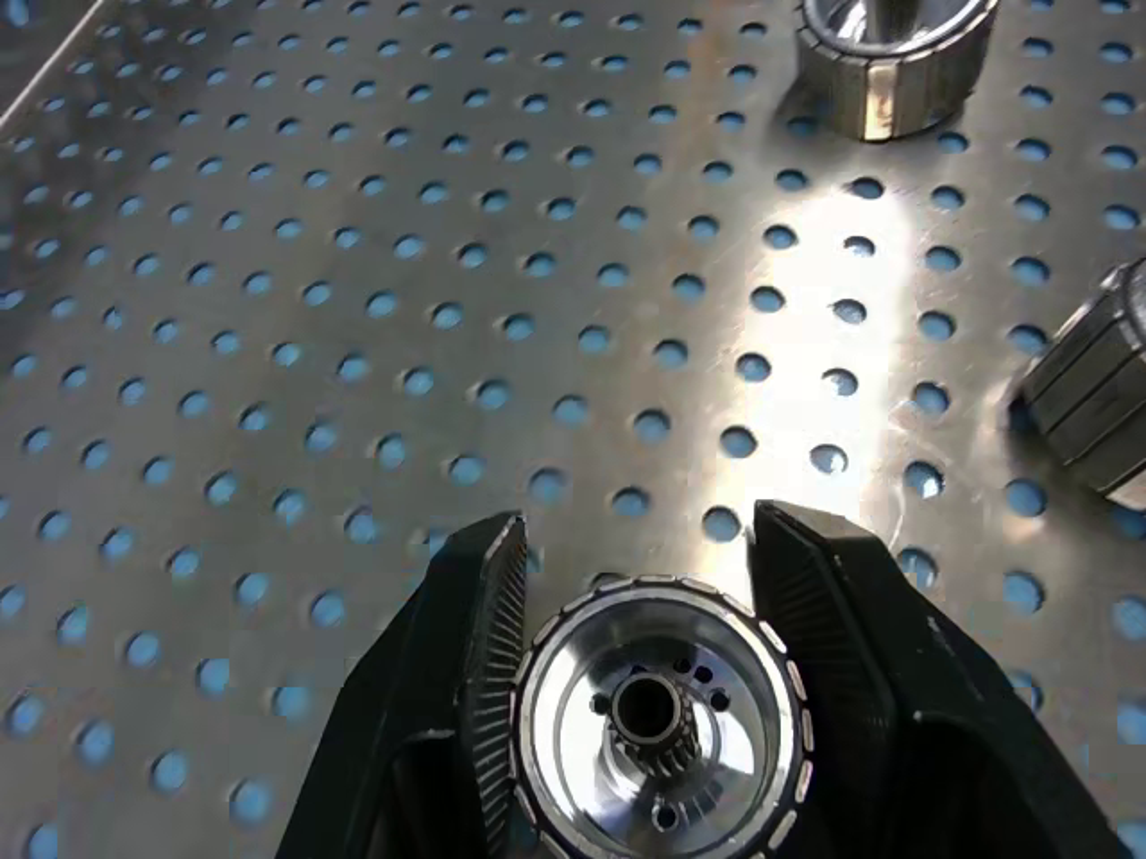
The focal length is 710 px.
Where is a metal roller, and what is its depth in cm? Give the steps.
Pixel: (892, 67)
Edges: (801, 70), (980, 70)
Span in pixels = 980 - 801 = 179 px
Physical span ≈ 3.5 cm
Depth = focal length × physical span / span in pixels = 710 × 3.5 / 179 = 13.9 cm
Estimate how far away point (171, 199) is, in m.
0.176
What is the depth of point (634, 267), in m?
0.146
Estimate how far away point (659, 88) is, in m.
0.167
